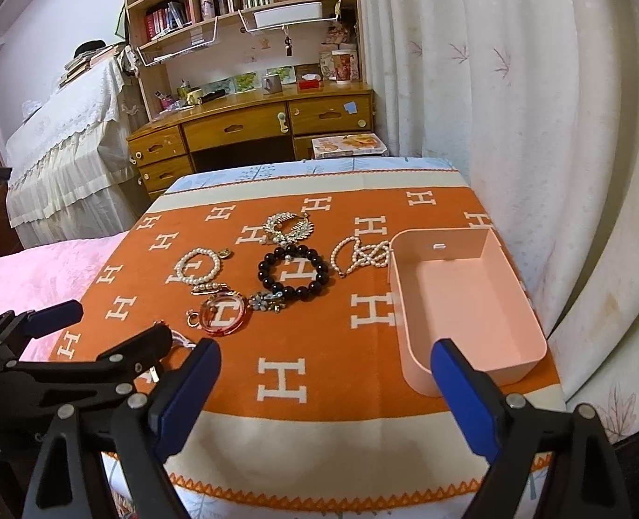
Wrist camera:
[request] Work out how far point column 522, row 240 is from the camera's viewpoint. Tell me briefly.
[reply] Close to 33.7 centimetres.
[request] Give me the depth of point column 530, row 61. Tell me briefly.
[reply] Depth: 20.0 centimetres.
[request] How far away from the viewer does point column 314, row 443 sit? Answer in a sentence.
[reply] It's roughly 19.9 centimetres from the lens.
[request] which one closer to camera, point column 414, row 365 or point column 107, row 265? Tell me briefly.
[reply] Should be point column 414, row 365.
[request] How much farther off is point column 177, row 92 than point column 351, row 222? Answer in a sentence.
[reply] It's 94.7 centimetres deeper.
[request] Distance between point column 414, row 365 and point column 522, row 240 please
Tell me briefly.
[reply] 28.2 centimetres
